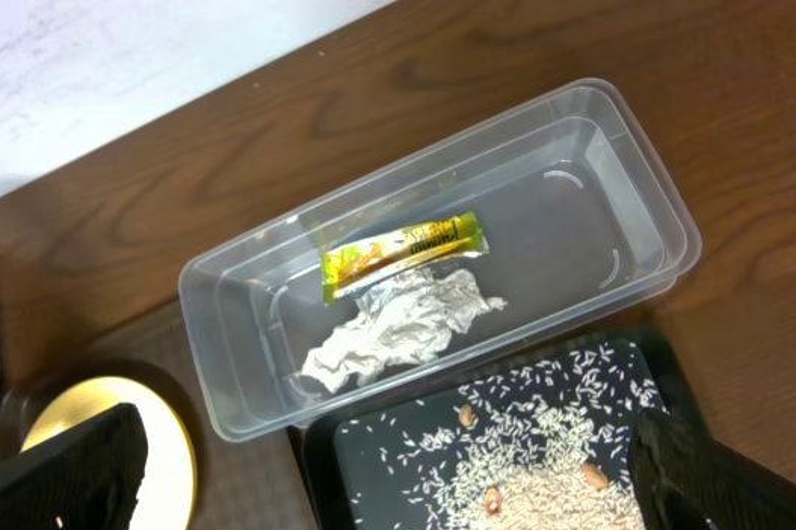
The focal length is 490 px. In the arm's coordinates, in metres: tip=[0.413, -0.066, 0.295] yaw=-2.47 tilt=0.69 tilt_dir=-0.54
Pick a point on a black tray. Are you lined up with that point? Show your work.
Black tray: pixel (642, 345)
Where the gripper would land if lowered straight down: (490, 394)
Gap right in the picture ≈ 0.110 m
Gap up in the picture ≈ 0.037 m
Picture right, in the arm's axes = (cos(yaw), sin(yaw)) = (cos(-2.47), sin(-2.47)) = (-0.783, -0.622)
Picture up, in the arm's axes = (-sin(yaw), cos(yaw)) = (0.622, -0.783)
Move = gap right × picture right + gap up × picture up = 0.110 × (-0.783, -0.622) + 0.037 × (0.622, -0.783) = (-0.063, -0.097) m
Goal = tip + move = (0.413, -0.066) + (-0.063, -0.097) = (0.350, -0.163) m
Distance to move = √((-0.063)² + (-0.097)²) = 0.116 m
Lined up (within 0.02 m)? 0.116 ≥ 0.02, so no
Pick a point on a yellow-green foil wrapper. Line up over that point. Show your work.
Yellow-green foil wrapper: pixel (370, 258)
Where the gripper would land if lowered straight down: (490, 394)
Gap right in the picture ≈ -0.088 m
Gap up in the picture ≈ 0.106 m
Picture right, in the arm's axes = (cos(yaw), sin(yaw)) = (cos(-2.47), sin(-2.47)) = (-0.783, -0.622)
Picture up, in the arm's axes = (-sin(yaw), cos(yaw)) = (0.622, -0.783)
Move = gap right × picture right + gap up × picture up = -0.088 × (-0.783, -0.622) + 0.106 × (0.622, -0.783) = (0.135, -0.028) m
Goal = tip + move = (0.413, -0.066) + (0.135, -0.028) = (0.548, -0.094) m
Distance to move = √(0.135² + (-0.028)²) = 0.138 m
Lined up before moving (within 0.02 m)? 0.138 ≥ 0.02, so no
